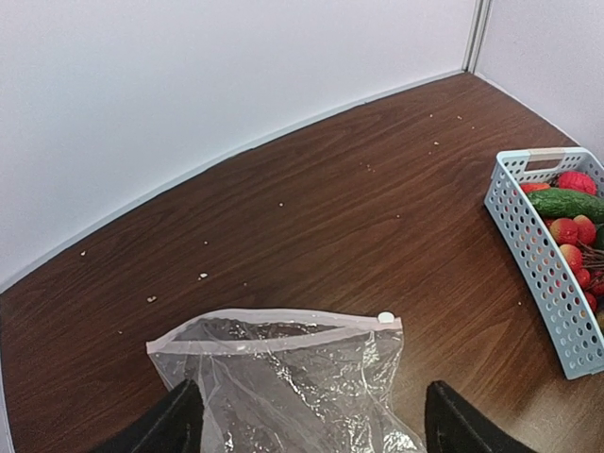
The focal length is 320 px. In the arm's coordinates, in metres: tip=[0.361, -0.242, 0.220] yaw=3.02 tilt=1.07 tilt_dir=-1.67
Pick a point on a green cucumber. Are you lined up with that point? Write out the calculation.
Green cucumber: at (554, 202)
Going straight down, the gripper lands at: (324, 428)
Gap right in the picture ≈ 0.301 m
Gap up in the picture ≈ 0.215 m
Picture right, in the arm's axes = (cos(yaw), sin(yaw)) = (cos(3.02), sin(3.02)) = (-0.993, 0.121)
Picture up, in the arm's axes = (-sin(yaw), cos(yaw)) = (-0.121, -0.993)
Move = gap right × picture right + gap up × picture up = 0.301 × (-0.993, 0.121) + 0.215 × (-0.121, -0.993) = (-0.325, -0.177) m
Target = tip + move = (0.361, -0.242) + (-0.325, -0.177) = (0.036, -0.419) m
Length of the move = √((-0.325)² + (-0.177)²) = 0.370 m
Lined up (within 0.02 m)? 0.370 ≥ 0.02, so no
